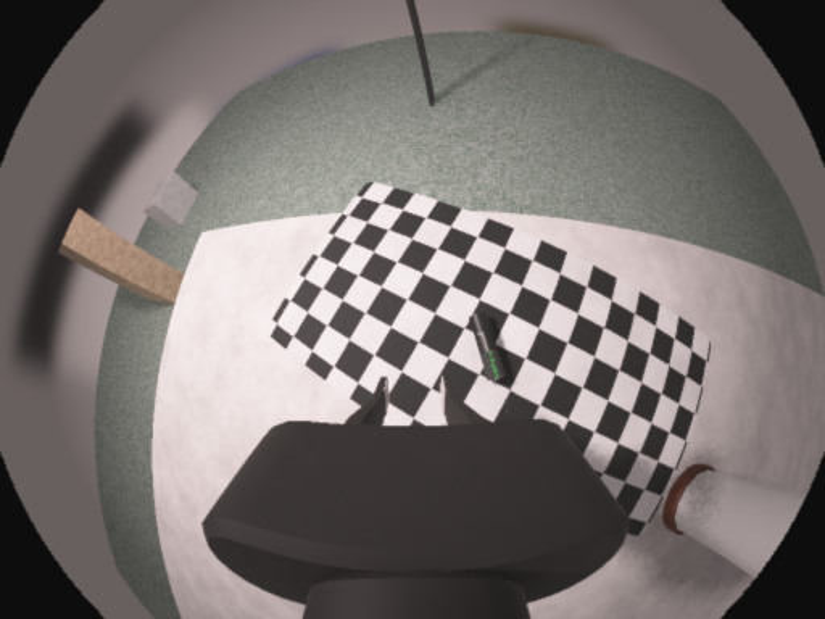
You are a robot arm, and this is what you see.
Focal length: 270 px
Is the spot at pixel (310, 236) positioned less than 0.2 metres from the arm's fingertips? True or false?
=> false
What is the depth value of the battery?
=> 0.244 metres
how far to strafe and how far to raise or lower to aim at the battery
=> right by 0.068 metres; up by 0.003 metres
In the wrist camera image, what side-to-side and up-down translation aligns the tool tip with the spot at pixel (410, 390)?
=> left by 0.004 metres; down by 0.047 metres
distance gripper fingertips→the spot at pixel (432, 373)?
=> 0.094 metres
In the direction the gripper is pointing, how far off is the spot at pixel (410, 390)?
=> 0.082 metres
